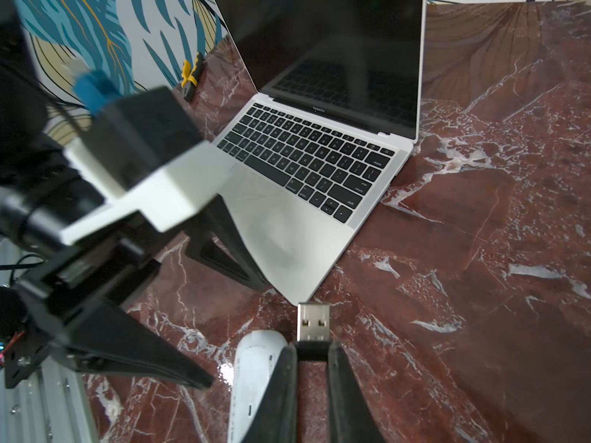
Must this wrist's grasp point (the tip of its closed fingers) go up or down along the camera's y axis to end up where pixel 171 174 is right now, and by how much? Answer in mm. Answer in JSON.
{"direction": "up", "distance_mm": 66}

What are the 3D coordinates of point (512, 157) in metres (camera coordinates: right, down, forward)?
(0.217, -0.059, 0.233)

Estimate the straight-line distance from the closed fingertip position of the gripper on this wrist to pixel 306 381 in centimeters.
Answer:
15.1

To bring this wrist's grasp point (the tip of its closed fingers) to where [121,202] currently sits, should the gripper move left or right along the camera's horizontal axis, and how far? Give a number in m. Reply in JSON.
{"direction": "left", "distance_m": 0.080}

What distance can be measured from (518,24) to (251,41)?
356mm

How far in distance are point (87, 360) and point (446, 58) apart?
46.5cm

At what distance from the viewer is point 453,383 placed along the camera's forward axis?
0.590 ft

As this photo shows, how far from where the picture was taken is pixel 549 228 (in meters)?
0.196

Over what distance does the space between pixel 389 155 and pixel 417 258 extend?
0.382ft

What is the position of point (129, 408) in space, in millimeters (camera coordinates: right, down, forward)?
(-176, 186, 280)

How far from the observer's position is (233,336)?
10.59 inches

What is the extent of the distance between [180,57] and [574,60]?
30.94 inches

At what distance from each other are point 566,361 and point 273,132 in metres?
0.382

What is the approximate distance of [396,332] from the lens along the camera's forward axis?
209mm

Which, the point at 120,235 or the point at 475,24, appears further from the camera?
the point at 475,24

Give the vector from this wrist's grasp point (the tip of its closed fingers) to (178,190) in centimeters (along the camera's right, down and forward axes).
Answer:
(-5.1, -6.0, 0.1)

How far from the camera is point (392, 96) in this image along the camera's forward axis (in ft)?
0.822

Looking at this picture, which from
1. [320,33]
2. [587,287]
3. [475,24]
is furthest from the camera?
[475,24]

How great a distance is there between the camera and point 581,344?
0.160 m

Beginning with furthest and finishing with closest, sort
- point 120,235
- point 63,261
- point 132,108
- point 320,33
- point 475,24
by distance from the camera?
point 475,24
point 320,33
point 120,235
point 63,261
point 132,108

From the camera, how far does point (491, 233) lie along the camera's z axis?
0.696 ft

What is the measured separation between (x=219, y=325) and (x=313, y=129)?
26.2 cm

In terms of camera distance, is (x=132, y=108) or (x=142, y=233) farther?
(x=142, y=233)

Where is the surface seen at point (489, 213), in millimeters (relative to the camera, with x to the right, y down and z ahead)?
(181, -7, 220)

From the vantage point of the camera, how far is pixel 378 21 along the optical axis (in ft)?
0.672

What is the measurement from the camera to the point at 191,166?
4.01 inches

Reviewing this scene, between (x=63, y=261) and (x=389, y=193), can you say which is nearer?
(x=63, y=261)
